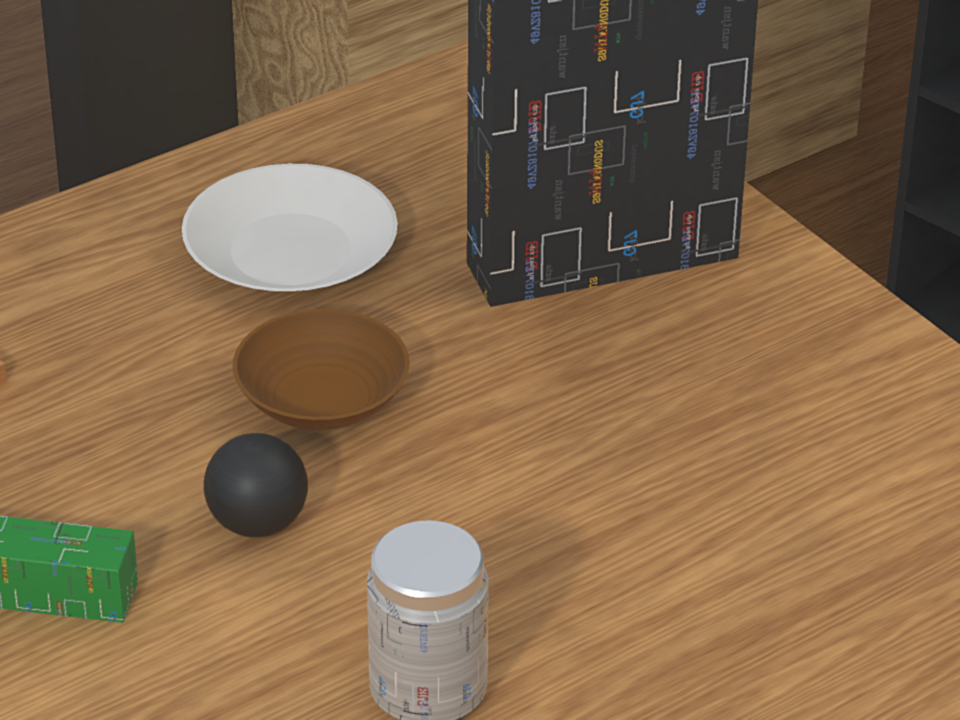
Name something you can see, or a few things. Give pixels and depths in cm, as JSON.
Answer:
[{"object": "bowl", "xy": [321, 367], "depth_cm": 205.4}, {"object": "plate", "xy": [289, 227], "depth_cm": 218.0}]

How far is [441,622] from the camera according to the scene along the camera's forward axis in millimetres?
1737

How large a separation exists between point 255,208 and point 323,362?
0.184 m

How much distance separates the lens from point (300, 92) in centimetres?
337.8

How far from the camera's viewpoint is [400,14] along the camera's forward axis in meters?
3.258

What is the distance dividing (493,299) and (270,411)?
0.703 feet

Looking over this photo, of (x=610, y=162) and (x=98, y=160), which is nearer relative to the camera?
(x=610, y=162)

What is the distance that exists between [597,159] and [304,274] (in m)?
0.232

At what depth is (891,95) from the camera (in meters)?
3.924

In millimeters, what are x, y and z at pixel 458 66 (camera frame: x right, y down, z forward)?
(-17, -230, 2354)

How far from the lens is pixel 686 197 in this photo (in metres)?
2.110

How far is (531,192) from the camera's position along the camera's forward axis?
206.2cm

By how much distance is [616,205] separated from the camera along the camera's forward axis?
6.869ft

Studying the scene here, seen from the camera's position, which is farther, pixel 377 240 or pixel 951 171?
pixel 951 171

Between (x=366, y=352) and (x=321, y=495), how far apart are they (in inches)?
5.31

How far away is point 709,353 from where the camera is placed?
207.6 cm

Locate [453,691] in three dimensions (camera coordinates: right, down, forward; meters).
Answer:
(-0.016, 0.196, 1.776)
